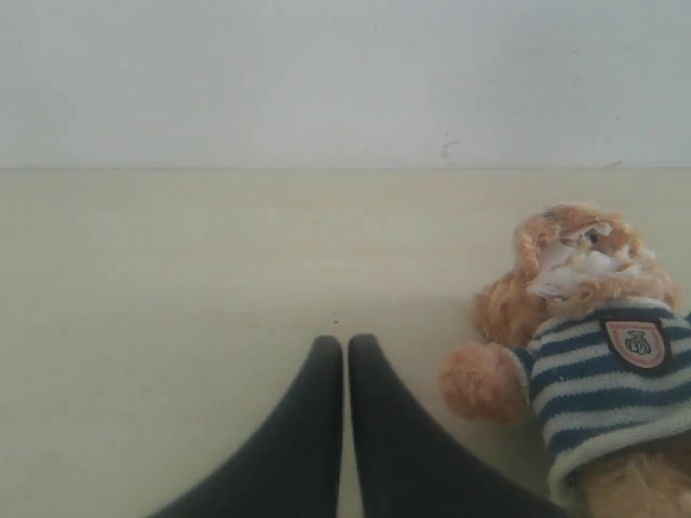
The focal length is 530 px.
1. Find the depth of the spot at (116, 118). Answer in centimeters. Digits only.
64.6
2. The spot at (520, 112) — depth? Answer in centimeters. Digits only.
65.1
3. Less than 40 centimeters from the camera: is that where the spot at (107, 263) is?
No
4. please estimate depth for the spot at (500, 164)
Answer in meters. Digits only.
0.688
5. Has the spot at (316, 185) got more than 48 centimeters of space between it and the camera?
Yes
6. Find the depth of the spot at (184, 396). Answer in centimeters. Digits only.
36.0
